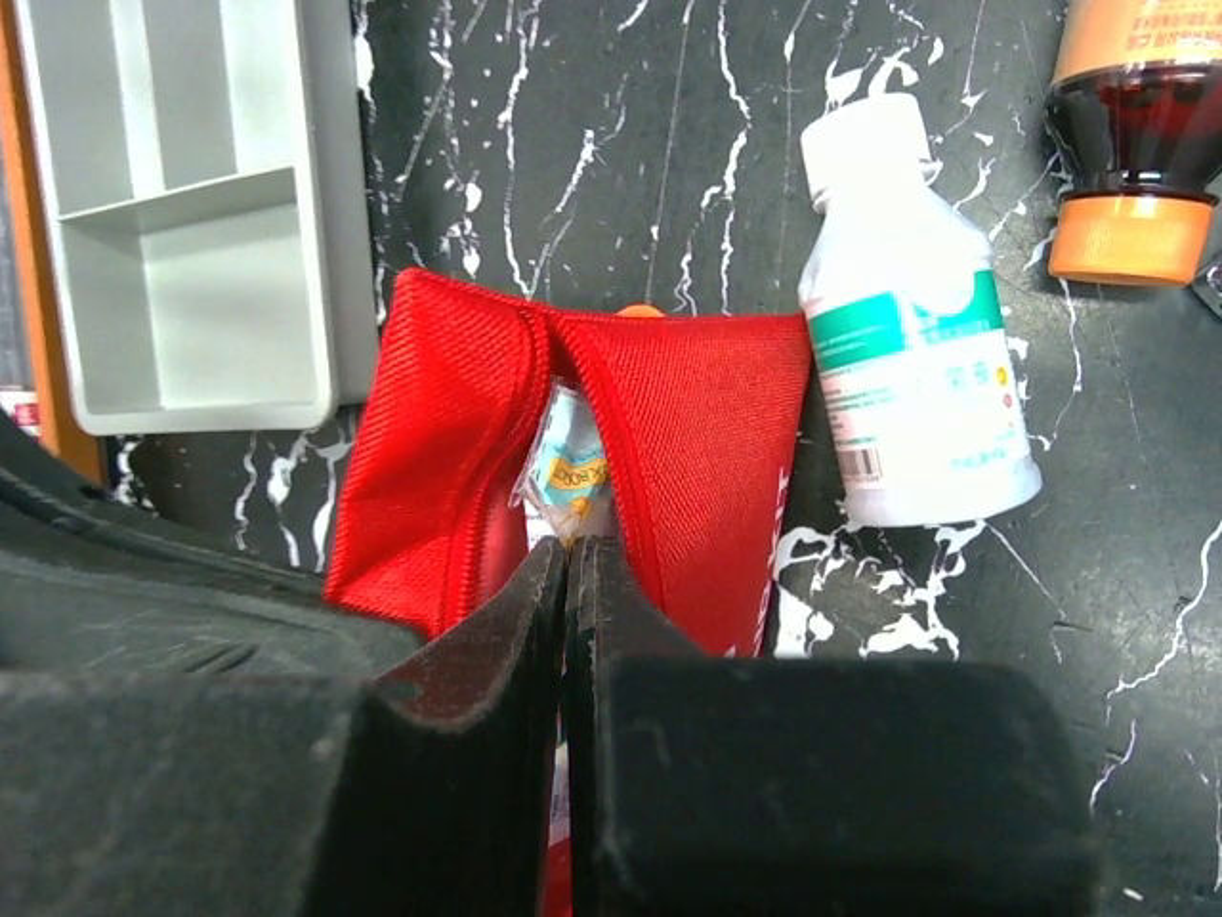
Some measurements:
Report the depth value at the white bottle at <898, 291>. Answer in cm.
Estimated at 16.8 cm.
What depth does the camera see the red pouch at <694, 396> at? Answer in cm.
Its depth is about 15.9 cm.
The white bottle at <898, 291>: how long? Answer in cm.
10.1 cm.
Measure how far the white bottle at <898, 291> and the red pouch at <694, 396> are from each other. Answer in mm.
About 54 mm.
